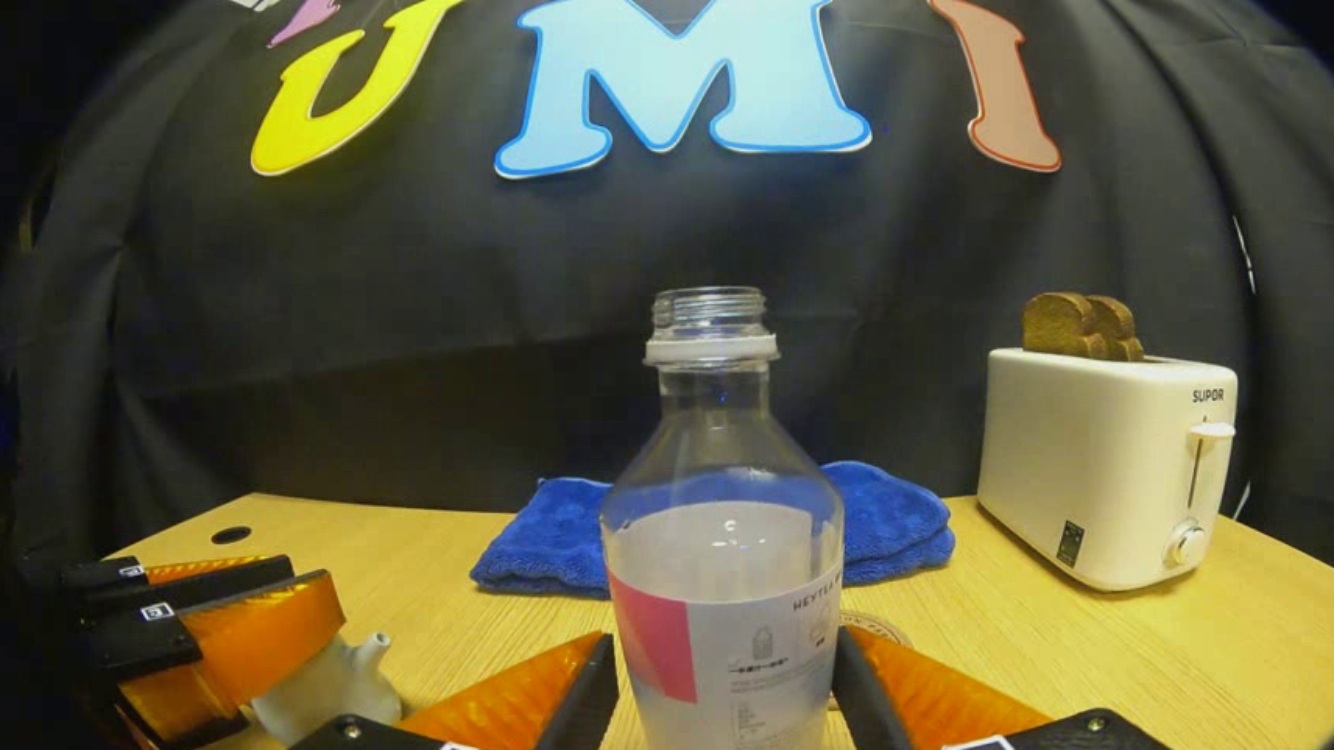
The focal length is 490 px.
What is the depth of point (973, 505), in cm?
42.7
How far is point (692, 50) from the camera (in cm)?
36.2
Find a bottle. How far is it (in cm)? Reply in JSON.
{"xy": [723, 596], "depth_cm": 9.5}
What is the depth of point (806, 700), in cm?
10.9
